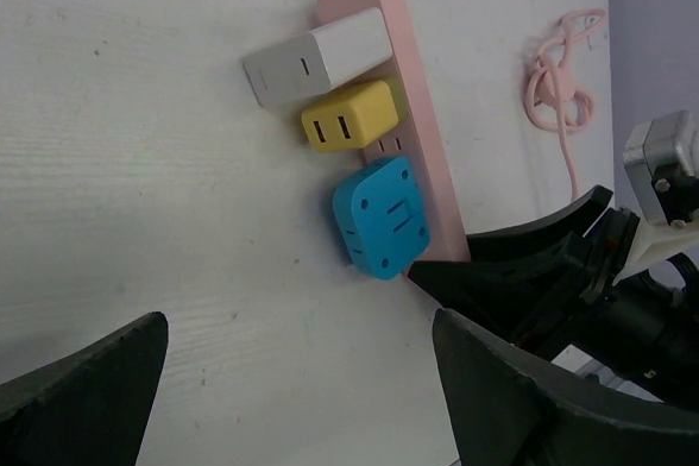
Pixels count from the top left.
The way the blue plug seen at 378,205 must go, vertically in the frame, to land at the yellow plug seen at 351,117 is up.
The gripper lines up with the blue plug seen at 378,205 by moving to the right.
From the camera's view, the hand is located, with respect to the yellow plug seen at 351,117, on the left.
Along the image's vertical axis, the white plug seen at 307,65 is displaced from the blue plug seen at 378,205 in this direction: up.
